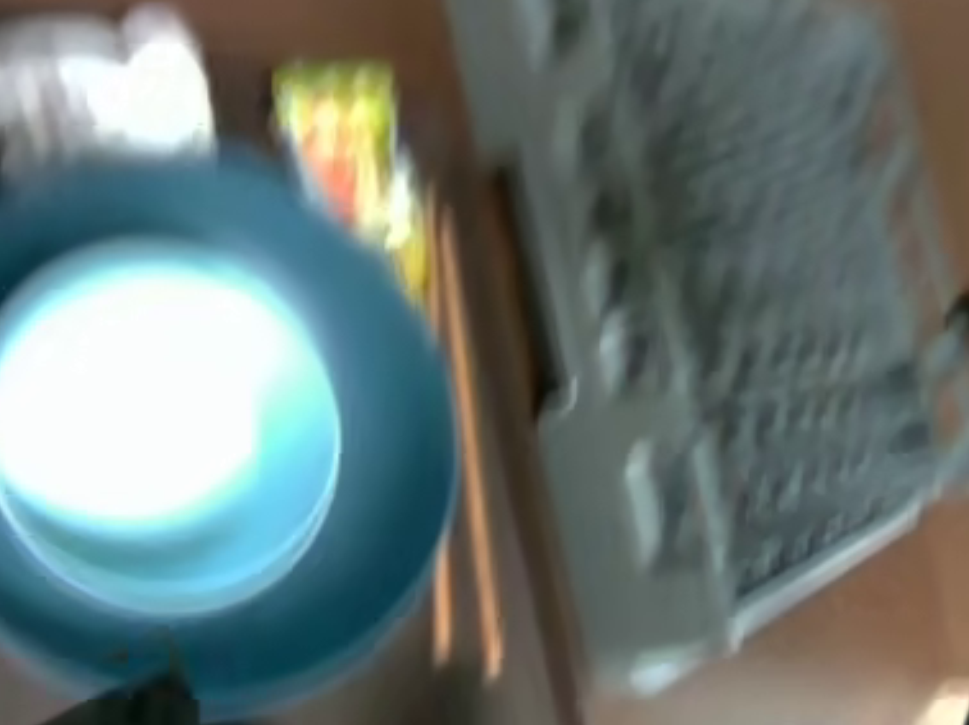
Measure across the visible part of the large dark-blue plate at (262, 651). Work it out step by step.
Physical size ≈ 18.3 cm
Edges: (156, 163), (179, 667)
Size in pixels = √((179 - 156)² + (667 - 163)²) = 505 px
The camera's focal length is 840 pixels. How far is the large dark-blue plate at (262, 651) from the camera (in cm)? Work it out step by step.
Distance from the camera = focal length · physical size / size in pixels = 840 · 18.3 / 505 = 30.4 cm
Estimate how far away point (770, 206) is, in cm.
67.7
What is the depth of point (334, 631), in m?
0.33
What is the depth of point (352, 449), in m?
0.37
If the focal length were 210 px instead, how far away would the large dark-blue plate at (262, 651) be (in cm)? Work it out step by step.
Distance from the camera = focal length · physical size / size in pixels = 210 · 18.3 / 505 = 7.6 cm
